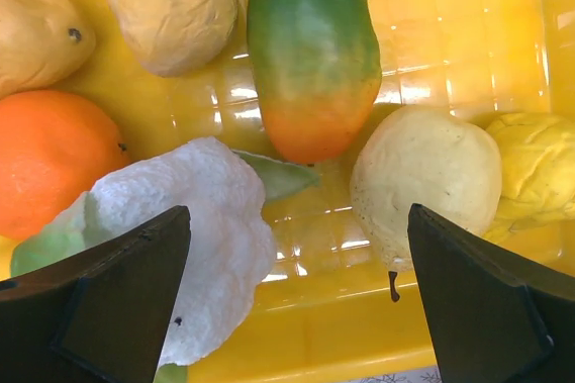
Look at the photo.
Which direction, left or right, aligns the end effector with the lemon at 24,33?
left
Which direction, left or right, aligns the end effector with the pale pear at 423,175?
right
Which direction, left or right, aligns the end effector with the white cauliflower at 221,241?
left
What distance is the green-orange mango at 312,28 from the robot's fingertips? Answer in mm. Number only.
77
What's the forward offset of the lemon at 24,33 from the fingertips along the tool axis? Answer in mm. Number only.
75
